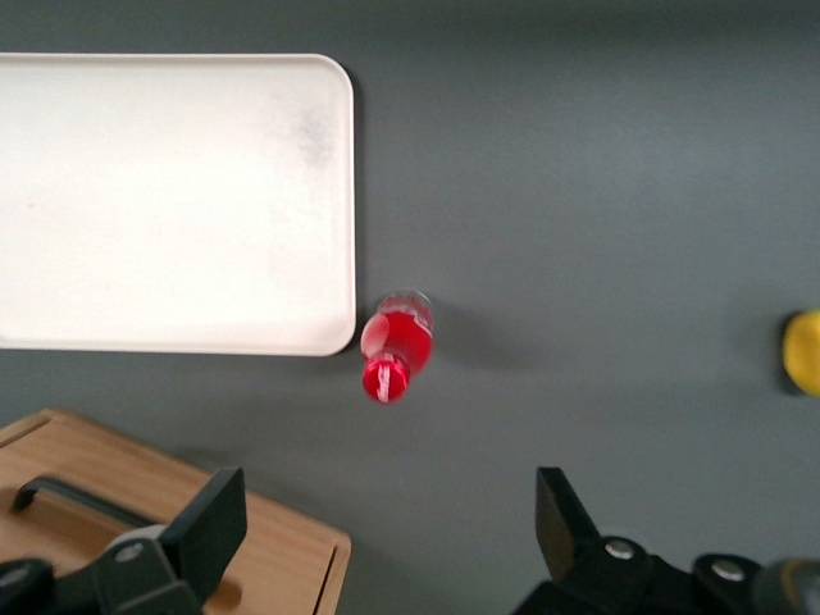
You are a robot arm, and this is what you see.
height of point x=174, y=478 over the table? Roughly 26 millimeters
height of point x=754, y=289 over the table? Roughly 0 millimeters
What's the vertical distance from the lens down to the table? Roughly 452 millimeters
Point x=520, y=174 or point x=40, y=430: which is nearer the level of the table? Point x=520, y=174
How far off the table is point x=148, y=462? Roughly 21 millimeters
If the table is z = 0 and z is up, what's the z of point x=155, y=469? Roughly 26 millimeters
